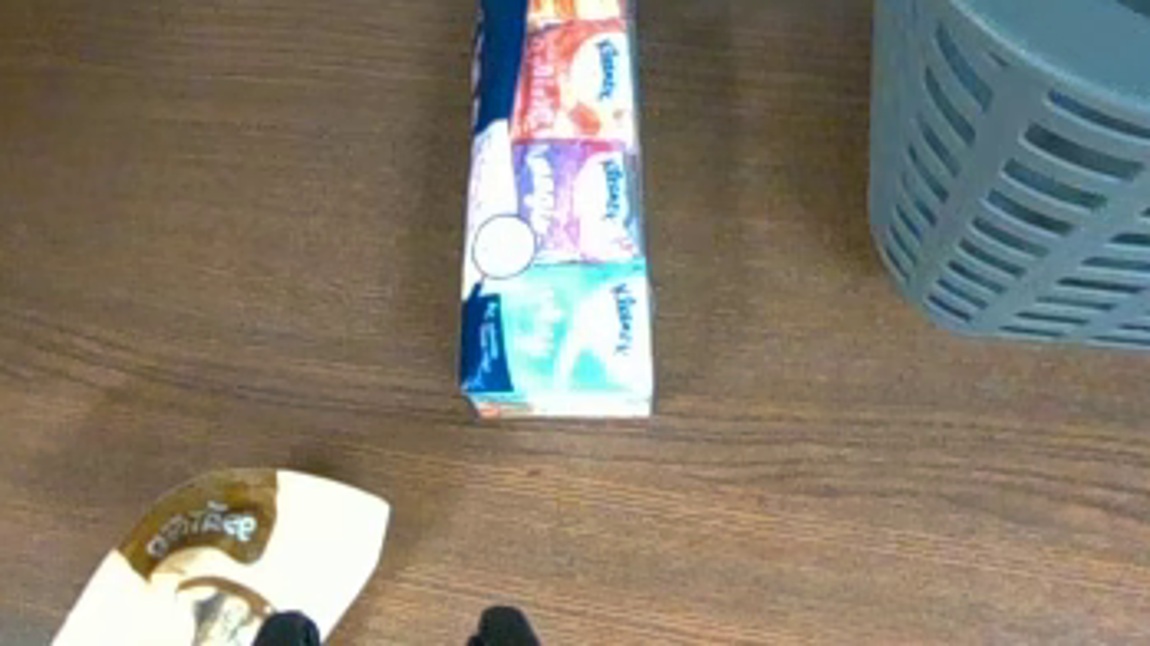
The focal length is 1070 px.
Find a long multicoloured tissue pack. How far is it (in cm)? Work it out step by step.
Pixel: (555, 242)
Opposite edges: (476, 118), (637, 118)
Size in the image = 637 - 476 = 161 px
Real size ≈ 6.7 cm
Distance from the camera = focal length × real size / size in the image = 1070 × 6.7 / 161 = 44.5 cm
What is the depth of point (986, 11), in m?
0.224
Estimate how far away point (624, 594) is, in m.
0.433
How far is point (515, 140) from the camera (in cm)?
44.3
